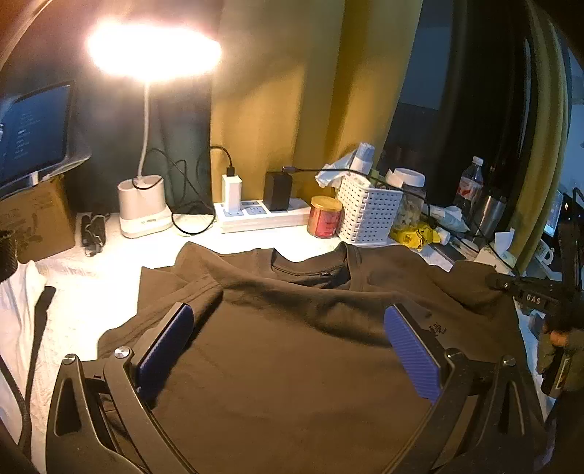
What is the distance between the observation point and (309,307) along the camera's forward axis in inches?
9.24

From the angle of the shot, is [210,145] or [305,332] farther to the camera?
[210,145]

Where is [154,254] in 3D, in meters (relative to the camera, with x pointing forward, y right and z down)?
(0.292, -0.203, 0.020)

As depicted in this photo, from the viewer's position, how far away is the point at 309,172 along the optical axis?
1.400ft

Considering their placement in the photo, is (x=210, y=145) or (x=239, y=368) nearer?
(x=239, y=368)

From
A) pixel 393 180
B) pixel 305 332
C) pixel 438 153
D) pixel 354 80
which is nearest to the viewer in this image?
pixel 305 332

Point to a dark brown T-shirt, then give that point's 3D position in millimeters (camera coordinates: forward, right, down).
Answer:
[292,346], at (213, 3, 109)

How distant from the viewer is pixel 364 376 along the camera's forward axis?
189 millimetres

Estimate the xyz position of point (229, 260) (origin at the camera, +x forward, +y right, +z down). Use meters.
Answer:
(0.304, -0.084, 0.028)

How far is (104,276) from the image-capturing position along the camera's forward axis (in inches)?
9.01

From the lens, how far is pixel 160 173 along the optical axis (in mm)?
351

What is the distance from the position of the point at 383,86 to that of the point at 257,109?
21.9 centimetres

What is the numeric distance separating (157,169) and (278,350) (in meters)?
0.361

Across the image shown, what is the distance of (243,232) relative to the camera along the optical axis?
1.257 ft

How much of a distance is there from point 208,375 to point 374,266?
0.917 feet

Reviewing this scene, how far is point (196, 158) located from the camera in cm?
35.9

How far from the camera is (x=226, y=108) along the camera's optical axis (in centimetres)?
31.0

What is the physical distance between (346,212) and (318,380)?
0.936 ft
